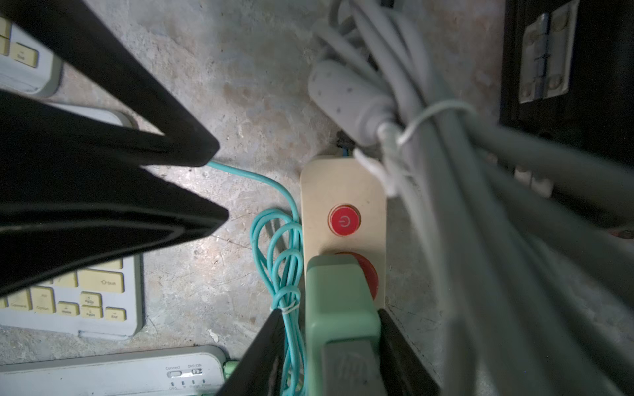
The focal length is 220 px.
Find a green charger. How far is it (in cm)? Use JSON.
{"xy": [339, 294], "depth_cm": 8.5}
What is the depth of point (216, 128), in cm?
14.1
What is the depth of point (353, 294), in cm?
8.4
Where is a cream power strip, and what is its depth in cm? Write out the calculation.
Pixel: (342, 185)
Endpoints: (303, 232), (386, 232)
Size in pixels = 386 - 303 = 83 px
Actual size ~ 4.6 cm
Distance from the camera = focal length * actual size / size in pixels = 220 * 4.6 / 83 = 12.2 cm
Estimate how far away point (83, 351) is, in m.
0.168
